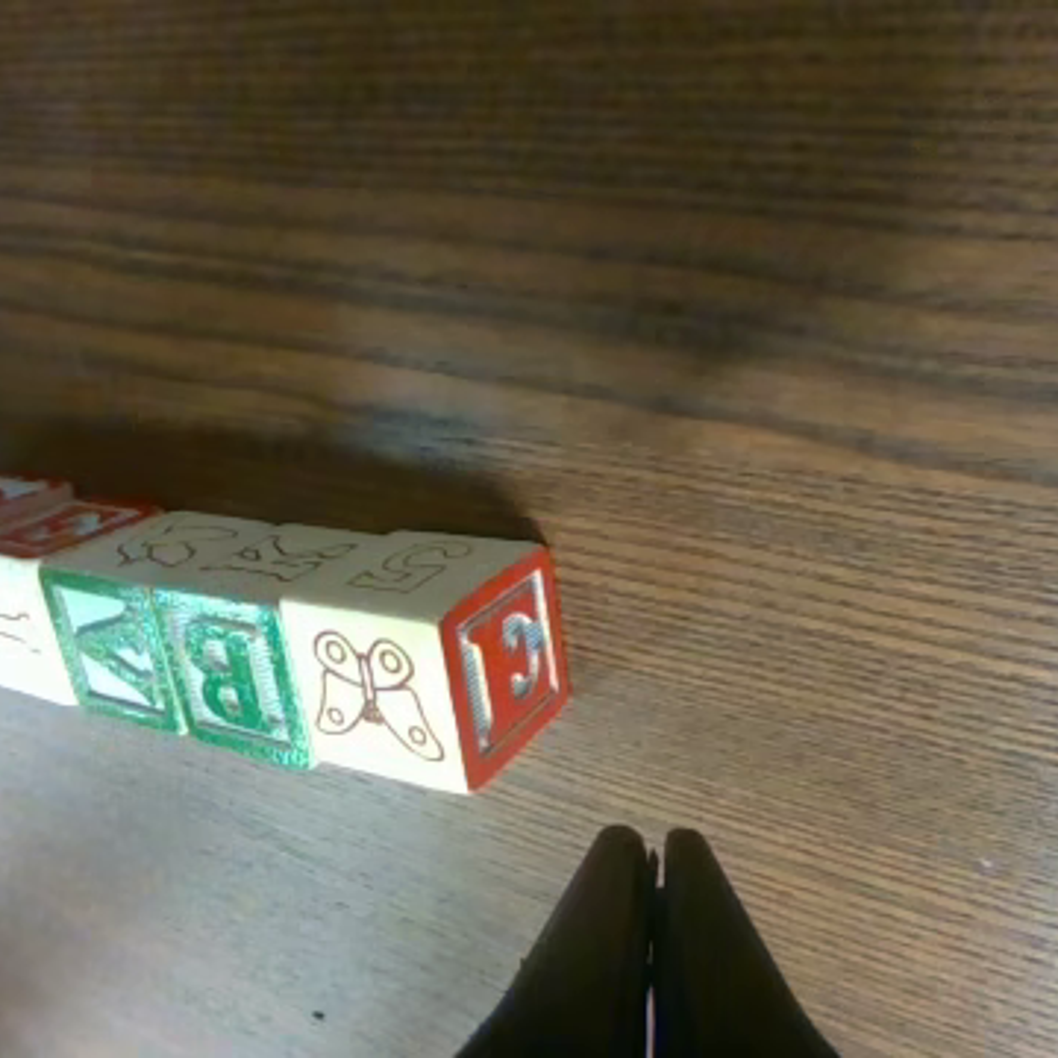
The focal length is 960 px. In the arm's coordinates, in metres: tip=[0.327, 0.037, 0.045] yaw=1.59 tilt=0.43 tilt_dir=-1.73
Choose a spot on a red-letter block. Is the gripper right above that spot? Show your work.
Red-letter block: at (504, 662)
Spot straight below the gripper: (802, 644)
Gap right in the image ≈ -0.041 m
Gap up in the image ≈ -0.004 m
Image right, in the arm's axes = (cos(yaw), sin(yaw)) = (cos(1.59), sin(1.59)) = (-0.019, 1.000)
Image up, in the arm's axes = (-sin(yaw), cos(yaw)) = (-1.000, -0.019)
Move = gap right × image right + gap up × image up = -0.041 × (-0.019, 1.000) + (-0.004) × (-1.000, -0.019) = (0.005, -0.041) m
Goal = tip + move = (0.327, 0.037) + (0.005, -0.041) = (0.332, -0.004) m
Length of the move = √(0.005² + (-0.041)²) = 0.041 m
Lined up (within 0.02 m)? 0.041 ≥ 0.02, so no
